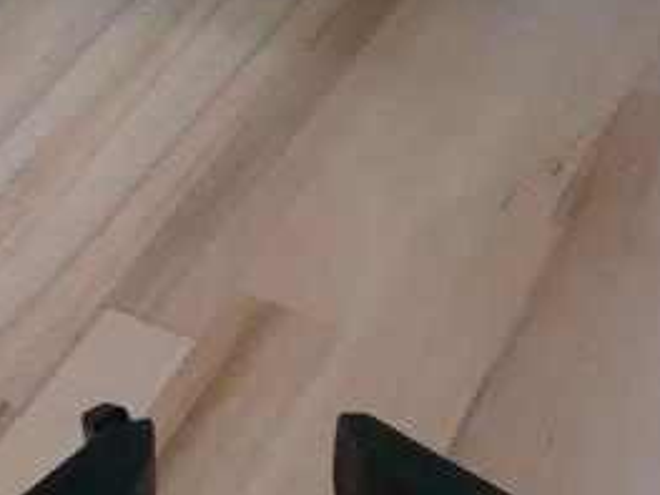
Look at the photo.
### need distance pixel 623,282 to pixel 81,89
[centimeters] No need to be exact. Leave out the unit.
27

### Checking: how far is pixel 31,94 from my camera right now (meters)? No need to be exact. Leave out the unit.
0.42

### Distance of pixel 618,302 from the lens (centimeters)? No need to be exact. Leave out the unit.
29

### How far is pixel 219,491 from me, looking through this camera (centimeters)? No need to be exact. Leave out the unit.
25

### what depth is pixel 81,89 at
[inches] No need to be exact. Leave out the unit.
16

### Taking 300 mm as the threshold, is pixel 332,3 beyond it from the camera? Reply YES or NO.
YES

